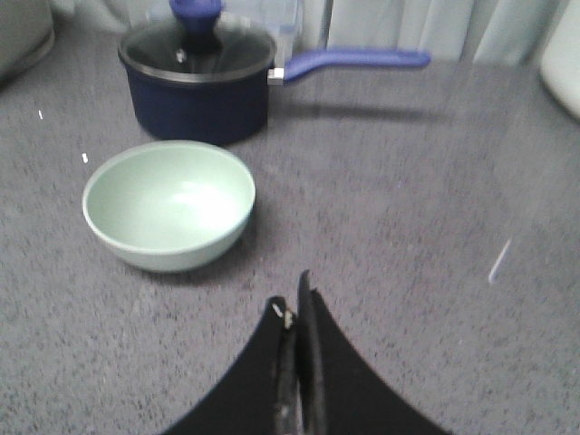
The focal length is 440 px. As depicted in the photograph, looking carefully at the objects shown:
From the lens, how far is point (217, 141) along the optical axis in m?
0.490

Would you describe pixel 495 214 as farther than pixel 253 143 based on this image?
No

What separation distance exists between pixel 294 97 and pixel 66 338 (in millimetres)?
388

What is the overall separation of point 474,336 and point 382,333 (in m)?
0.069

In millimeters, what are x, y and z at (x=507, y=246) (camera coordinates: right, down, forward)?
(192, 34, 403)

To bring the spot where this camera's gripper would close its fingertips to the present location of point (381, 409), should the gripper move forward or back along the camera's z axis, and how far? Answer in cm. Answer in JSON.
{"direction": "back", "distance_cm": 5.0}

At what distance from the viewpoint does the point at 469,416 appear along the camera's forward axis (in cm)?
29.3

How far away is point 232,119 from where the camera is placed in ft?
1.557

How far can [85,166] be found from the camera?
18.11 inches

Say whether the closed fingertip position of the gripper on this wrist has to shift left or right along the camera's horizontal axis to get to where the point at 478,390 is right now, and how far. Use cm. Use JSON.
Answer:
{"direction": "right", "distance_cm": 12.6}

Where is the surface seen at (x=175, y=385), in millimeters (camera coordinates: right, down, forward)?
(-79, 119, 299)

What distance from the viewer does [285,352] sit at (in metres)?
0.086

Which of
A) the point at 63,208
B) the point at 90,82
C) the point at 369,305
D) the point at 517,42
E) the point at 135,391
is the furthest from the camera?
the point at 517,42

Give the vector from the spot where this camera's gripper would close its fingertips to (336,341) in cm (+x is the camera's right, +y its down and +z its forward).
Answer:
(0.8, -0.5, -2.9)

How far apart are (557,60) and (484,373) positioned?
447 millimetres

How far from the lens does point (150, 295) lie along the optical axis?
349 millimetres

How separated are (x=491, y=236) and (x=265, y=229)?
20.7 centimetres

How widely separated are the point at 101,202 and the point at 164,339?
12.1 cm

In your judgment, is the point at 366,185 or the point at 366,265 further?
the point at 366,185

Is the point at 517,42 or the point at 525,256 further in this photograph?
the point at 517,42

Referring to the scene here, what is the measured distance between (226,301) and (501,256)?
242mm

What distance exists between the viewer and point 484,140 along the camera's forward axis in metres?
0.526

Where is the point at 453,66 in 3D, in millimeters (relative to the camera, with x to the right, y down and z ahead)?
(240, -212, 670)

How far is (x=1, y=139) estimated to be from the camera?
48.7 centimetres

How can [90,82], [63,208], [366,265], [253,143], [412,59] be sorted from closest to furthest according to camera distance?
[366,265] → [63,208] → [412,59] → [253,143] → [90,82]

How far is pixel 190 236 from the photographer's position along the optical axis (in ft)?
1.299

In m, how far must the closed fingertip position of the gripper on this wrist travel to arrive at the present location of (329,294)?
0.244
